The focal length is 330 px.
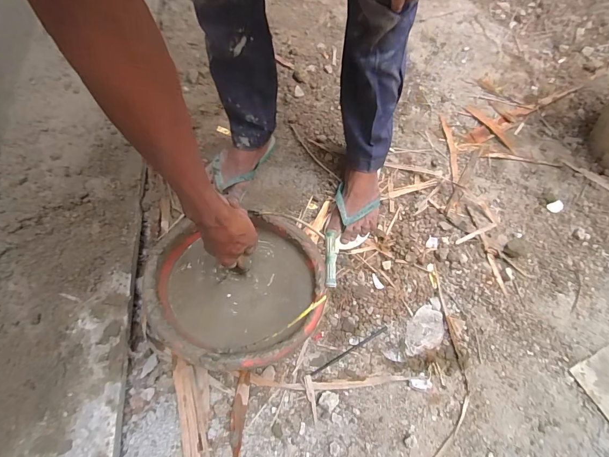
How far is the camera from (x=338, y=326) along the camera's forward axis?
0.715m

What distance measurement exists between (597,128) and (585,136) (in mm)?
65

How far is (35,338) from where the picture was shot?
24.89 inches

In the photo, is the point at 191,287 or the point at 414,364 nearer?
the point at 191,287

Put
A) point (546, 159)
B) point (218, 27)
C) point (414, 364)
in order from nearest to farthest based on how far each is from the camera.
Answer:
1. point (218, 27)
2. point (414, 364)
3. point (546, 159)

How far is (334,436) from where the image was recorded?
613 mm

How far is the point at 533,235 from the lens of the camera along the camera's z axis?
2.588ft

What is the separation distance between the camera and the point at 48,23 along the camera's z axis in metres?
0.274

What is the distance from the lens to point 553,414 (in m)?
0.621

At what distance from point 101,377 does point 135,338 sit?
0.089 metres

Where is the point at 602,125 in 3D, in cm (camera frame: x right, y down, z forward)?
(79.3, -27.2, 83.0)

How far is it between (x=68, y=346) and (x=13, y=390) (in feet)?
0.319

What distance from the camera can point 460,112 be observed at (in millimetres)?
943

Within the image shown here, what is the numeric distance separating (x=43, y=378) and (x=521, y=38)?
1549 mm

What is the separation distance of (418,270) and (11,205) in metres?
0.900

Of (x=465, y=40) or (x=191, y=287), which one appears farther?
(x=465, y=40)

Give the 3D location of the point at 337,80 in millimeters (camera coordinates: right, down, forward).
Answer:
(103, -440, 987)

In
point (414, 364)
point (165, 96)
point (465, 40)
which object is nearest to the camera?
point (165, 96)

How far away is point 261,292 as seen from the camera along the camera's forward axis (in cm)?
58.4

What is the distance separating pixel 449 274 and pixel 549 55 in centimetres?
85.0

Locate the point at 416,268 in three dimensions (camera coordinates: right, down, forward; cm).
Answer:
(27.3, 9.7, 77.2)

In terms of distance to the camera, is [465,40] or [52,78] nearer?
[52,78]

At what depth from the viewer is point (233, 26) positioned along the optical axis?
0.587 metres
